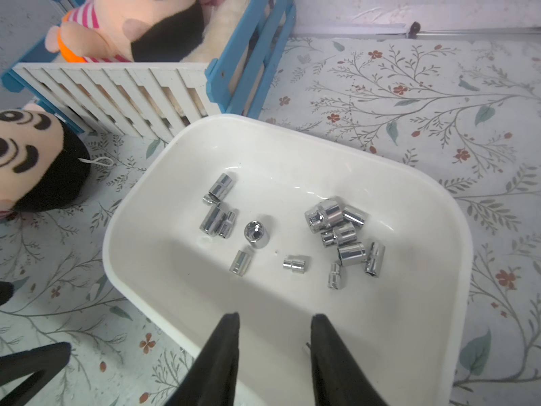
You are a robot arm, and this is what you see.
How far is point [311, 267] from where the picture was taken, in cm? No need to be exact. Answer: 21 centimeters
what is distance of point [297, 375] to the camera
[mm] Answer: 174 millimeters
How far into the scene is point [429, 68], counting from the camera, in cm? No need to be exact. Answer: 29 centimeters
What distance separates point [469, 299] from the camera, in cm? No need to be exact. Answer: 18 centimeters
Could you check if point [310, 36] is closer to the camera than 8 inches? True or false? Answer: False
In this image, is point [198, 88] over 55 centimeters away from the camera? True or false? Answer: False
